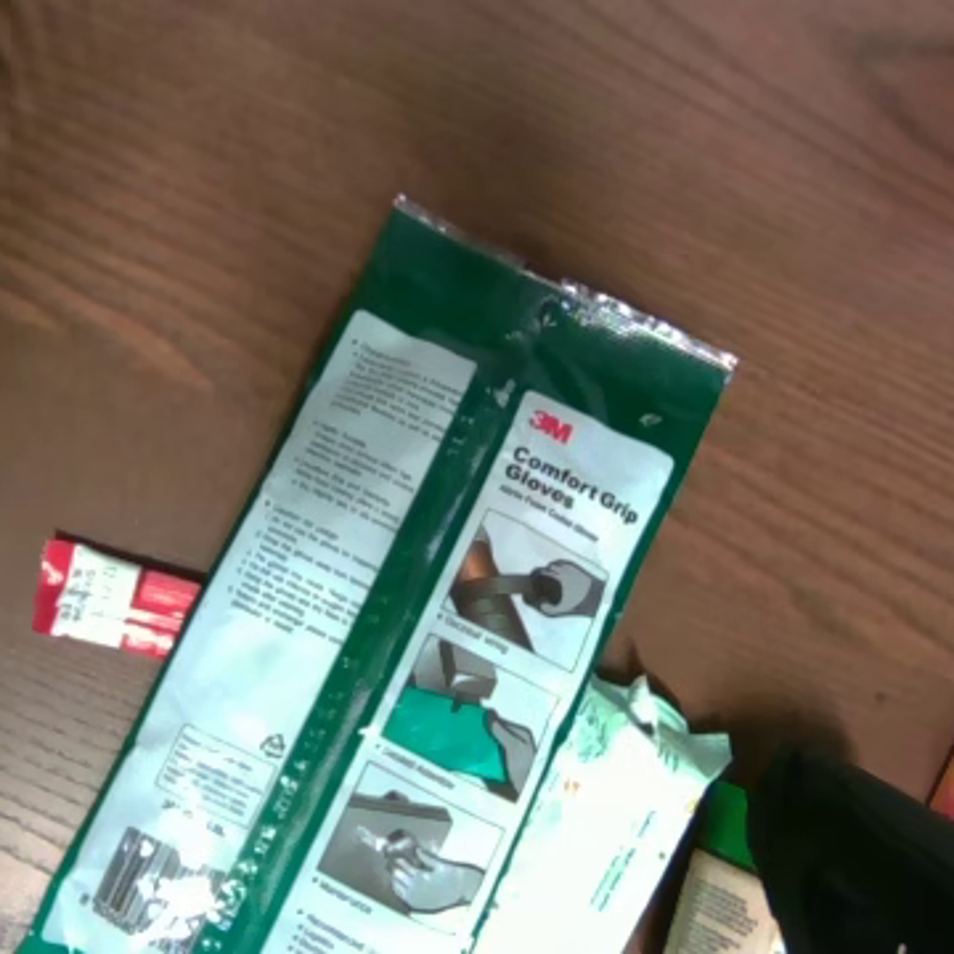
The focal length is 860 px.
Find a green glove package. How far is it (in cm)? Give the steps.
Position in the image: (311, 809)
Edge pixels: (212, 574), (558, 742)
Apparent size = √((558 − 212)² + (742 − 574)²) = 385 px
True size ≈ 13.0 cm
Distance from the camera = focal length × true size ÷ apparent size = 860 × 13.0 ÷ 385 = 29.0 cm
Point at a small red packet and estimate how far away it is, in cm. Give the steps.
Position in the image: (117, 600)
Edge pixels: (41, 582), (185, 618)
Apparent size = √((185 − 41)² + (618 − 582)²) = 148 px
True size ≈ 5.2 cm
Distance from the camera = focal length × true size ÷ apparent size = 860 × 5.2 ÷ 148 = 30.2 cm
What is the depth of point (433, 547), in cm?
29.8
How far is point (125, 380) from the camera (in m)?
0.318
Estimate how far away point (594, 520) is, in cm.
30.3
